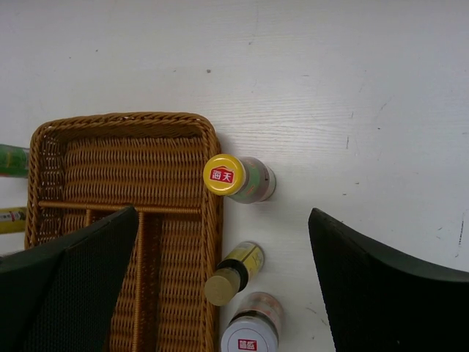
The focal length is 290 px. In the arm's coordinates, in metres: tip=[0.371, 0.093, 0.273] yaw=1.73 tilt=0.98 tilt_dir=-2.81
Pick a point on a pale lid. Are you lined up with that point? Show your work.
Pale lid: at (222, 286)
Where the gripper would land if lowered straight down: (275, 205)
Offset right in the picture ≈ -0.032 m
Offset up in the picture ≈ -0.071 m
Picture right, in the arm's axes = (cos(yaw), sin(yaw)) = (cos(1.73), sin(1.73)) = (-0.159, 0.987)
Picture up, in the arm's axes = (-sin(yaw), cos(yaw)) = (-0.987, -0.159)
Move = offset right × picture right + offset up × picture up = -0.032 × (-0.159, 0.987) + (-0.071) × (-0.987, -0.159) = (0.075, -0.020) m
New position = tip + move = (0.371, 0.093) + (0.075, -0.020) = (0.446, 0.073) m
Length of the move = √(0.075² + (-0.020)²) = 0.078 m
Lined up (within 0.02 m)? 0.078 ≥ 0.02, so no
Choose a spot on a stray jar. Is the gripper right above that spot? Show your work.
Stray jar: at (243, 179)
Where the gripper would land if lowered straight down: (275, 205)
Offset right in the picture ≈ -0.006 m
Offset up in the picture ≈ 0.023 m
Picture right, in the arm's axes = (cos(yaw), sin(yaw)) = (cos(1.73), sin(1.73)) = (-0.159, 0.987)
Picture up, in the arm's axes = (-sin(yaw), cos(yaw)) = (-0.987, -0.159)
Move = offset right × picture right + offset up × picture up = -0.006 × (-0.159, 0.987) + 0.023 × (-0.987, -0.159) = (-0.022, -0.010) m
New position = tip + move = (0.371, 0.093) + (-0.022, -0.010) = (0.349, 0.083) m
Length of the move = √((-0.022)² + (-0.010)²) = 0.024 m
Lined up (within 0.02 m)? 0.024 ≥ 0.02, so no
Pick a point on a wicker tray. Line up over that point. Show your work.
Wicker tray: at (101, 163)
Where the gripper would land if lowered straight down: (275, 205)
Offset right in the picture ≈ -0.280 m
Offset up in the picture ≈ 0.064 m
Picture right, in the arm's axes = (cos(yaw), sin(yaw)) = (cos(1.73), sin(1.73)) = (-0.159, 0.987)
Picture up, in the arm's axes = (-sin(yaw), cos(yaw)) = (-0.987, -0.159)
Move = offset right × picture right + offset up × picture up = -0.280 × (-0.159, 0.987) + 0.064 × (-0.987, -0.159) = (-0.019, -0.287) m
New position = tip + move = (0.371, 0.093) + (-0.019, -0.287) = (0.352, -0.194) m
Length of the move = √((-0.019)² + (-0.287)²) = 0.288 m
Already lined up (within 0.02 m)? 0.288 ≥ 0.02, so no
